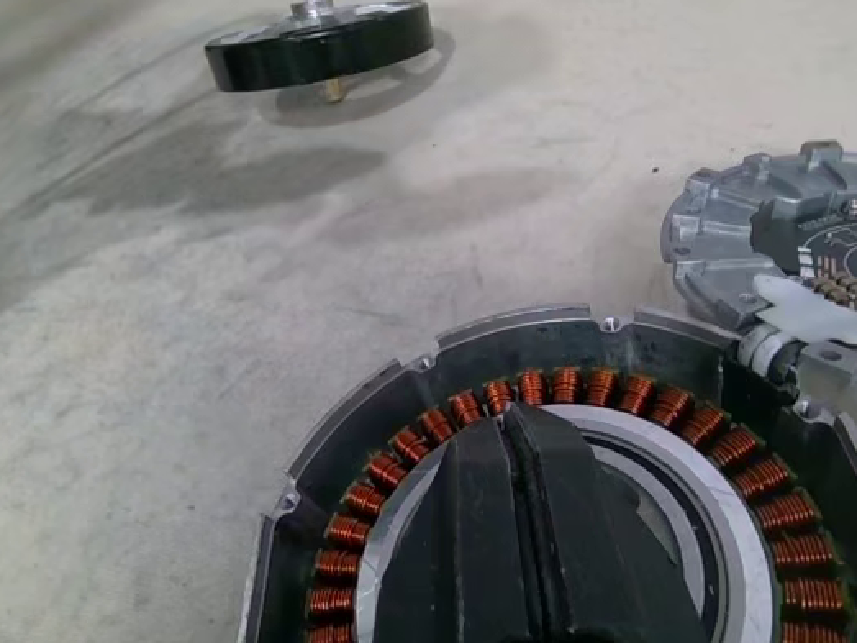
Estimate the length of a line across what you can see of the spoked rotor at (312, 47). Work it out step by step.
Real span ≈ 7.3 cm
Edges: (205, 44), (423, 52)
Span in pixels = √((423 - 205)² + (52 - 44)²) = 218 px
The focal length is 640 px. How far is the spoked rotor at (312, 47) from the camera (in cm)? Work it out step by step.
Depth = focal length · real span / span in pixels = 640 · 7.3 / 218 = 21.4 cm
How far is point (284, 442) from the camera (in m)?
0.147
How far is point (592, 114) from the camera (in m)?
0.199
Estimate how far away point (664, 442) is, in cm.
10.3
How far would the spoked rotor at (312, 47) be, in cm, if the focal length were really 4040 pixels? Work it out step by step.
Depth = focal length · real span / span in pixels = 4040 · 7.3 / 218 = 135.3 cm
